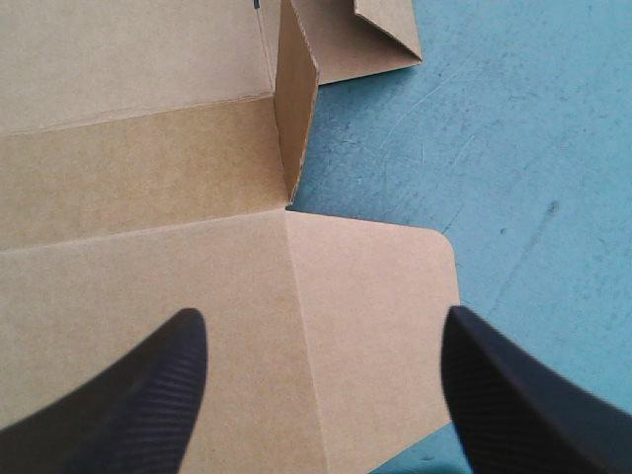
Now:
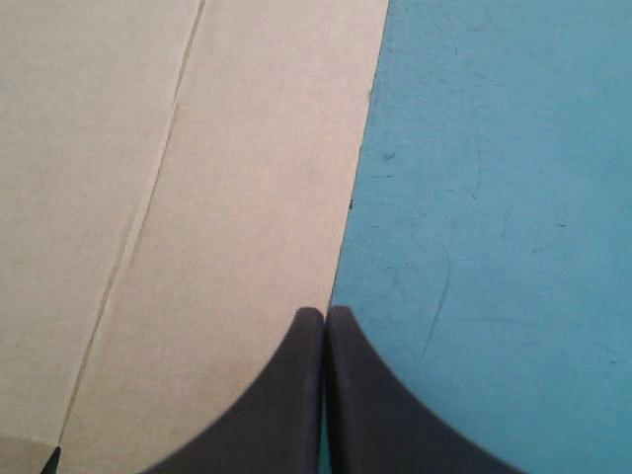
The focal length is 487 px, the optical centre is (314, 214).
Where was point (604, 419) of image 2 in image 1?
out of view
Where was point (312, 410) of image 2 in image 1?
on the gripper
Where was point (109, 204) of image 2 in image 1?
[212, 416]
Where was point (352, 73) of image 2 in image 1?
[426, 376]
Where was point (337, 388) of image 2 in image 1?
on the gripper
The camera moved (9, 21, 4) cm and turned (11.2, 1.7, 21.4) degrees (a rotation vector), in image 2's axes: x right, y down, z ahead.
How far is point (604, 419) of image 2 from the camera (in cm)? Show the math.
Same point in image 1: out of view, so can't triangulate
Depth ≈ 21.1 cm
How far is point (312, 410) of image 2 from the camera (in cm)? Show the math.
Same point in image 1: it moves with the camera, so can't triangulate
Depth ≈ 7.7 cm
